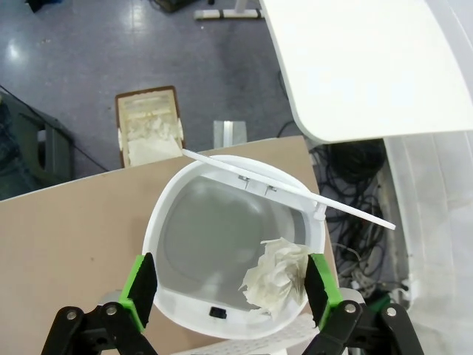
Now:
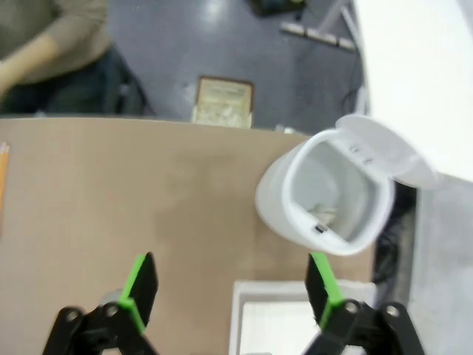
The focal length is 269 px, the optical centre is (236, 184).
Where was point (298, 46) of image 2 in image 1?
[217, 31]
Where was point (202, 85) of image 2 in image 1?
[119, 105]
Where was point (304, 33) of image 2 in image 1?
[221, 16]
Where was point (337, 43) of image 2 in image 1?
[258, 14]
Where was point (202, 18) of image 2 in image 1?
[113, 32]
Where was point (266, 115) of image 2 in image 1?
[200, 114]
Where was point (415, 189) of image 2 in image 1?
[379, 143]
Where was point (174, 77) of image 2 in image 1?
[96, 103]
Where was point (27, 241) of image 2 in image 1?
out of view
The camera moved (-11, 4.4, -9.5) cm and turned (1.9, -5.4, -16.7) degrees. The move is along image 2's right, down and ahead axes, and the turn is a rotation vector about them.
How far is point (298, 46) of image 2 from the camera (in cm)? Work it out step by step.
Match in image 1: (217, 31)
Lens distortion: too large to triangulate
Estimated depth ~ 144.1 cm
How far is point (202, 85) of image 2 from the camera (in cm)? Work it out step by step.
Match in image 1: (119, 105)
Lens distortion: too large to triangulate
Estimated depth ~ 112.8 cm
